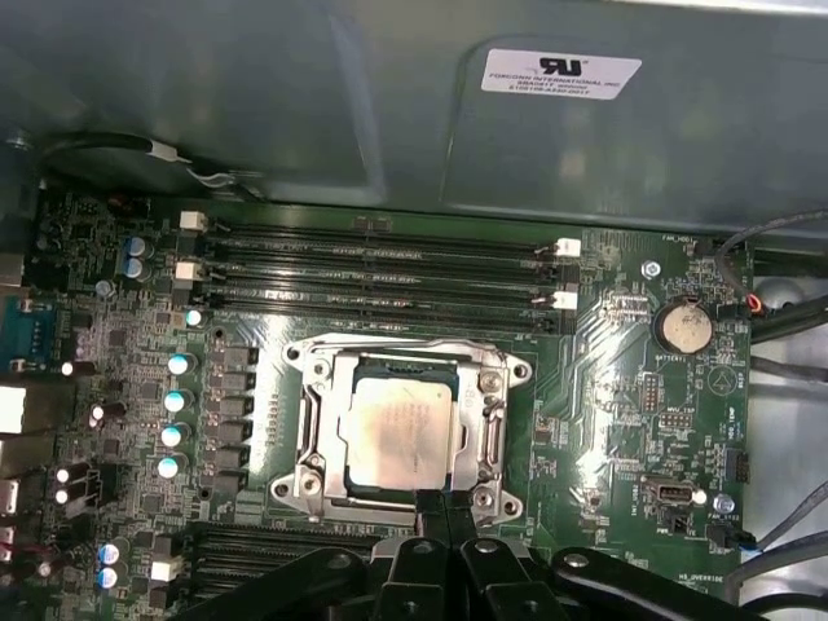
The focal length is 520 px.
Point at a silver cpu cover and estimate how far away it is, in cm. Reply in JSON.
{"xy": [404, 432], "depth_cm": 20.3}
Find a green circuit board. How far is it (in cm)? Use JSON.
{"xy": [616, 408], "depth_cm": 21.2}
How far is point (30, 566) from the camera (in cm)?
20.5
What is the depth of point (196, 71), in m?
0.120
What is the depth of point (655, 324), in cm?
21.2
